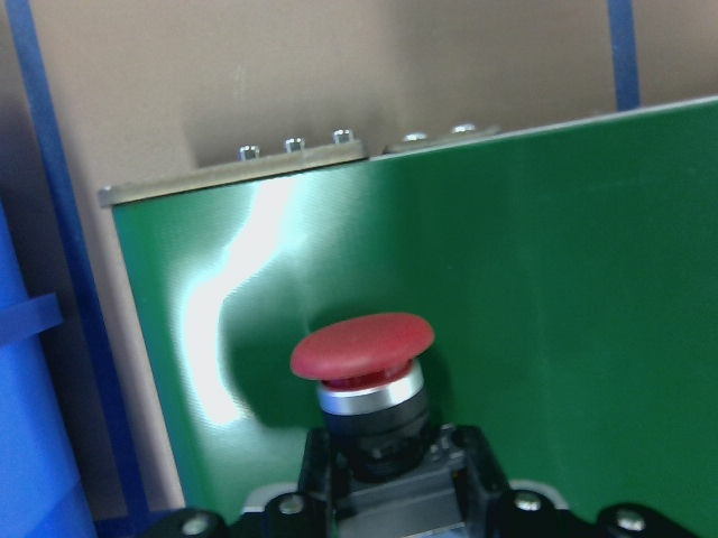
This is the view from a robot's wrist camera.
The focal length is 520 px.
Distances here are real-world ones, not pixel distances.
Measure pixel (631, 426) to pixel (184, 267), straight line. Answer: ~14.8 centimetres
what is distance of pixel (660, 148) to the camera Answer: ~15.3 centimetres
What depth would a depth sensor at the camera report for pixel (618, 463)? Answer: ~16.7 centimetres
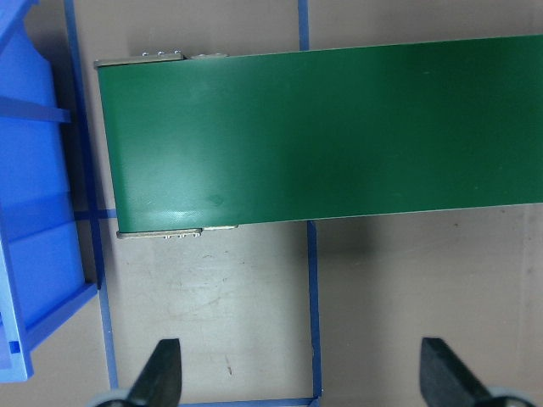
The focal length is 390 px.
Measure pixel (142, 160) to pixel (41, 349), straight line. Answer: ~27.7 centimetres
what is distance of pixel (475, 19) to the camera Answer: ~40.5 centimetres
What depth would a depth sensor at the camera report for pixel (142, 160)? Answer: ~35.7 centimetres
